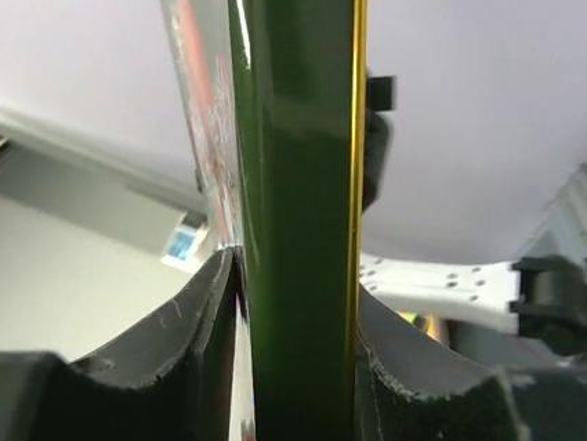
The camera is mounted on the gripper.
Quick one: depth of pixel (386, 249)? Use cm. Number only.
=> 94.3
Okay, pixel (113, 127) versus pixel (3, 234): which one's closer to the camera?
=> pixel (113, 127)
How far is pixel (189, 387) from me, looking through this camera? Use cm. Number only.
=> 6.7
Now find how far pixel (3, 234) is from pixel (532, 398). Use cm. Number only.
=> 352.9
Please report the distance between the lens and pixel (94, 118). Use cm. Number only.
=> 85.2
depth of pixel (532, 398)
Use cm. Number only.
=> 3.3
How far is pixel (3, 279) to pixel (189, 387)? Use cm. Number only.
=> 327.5
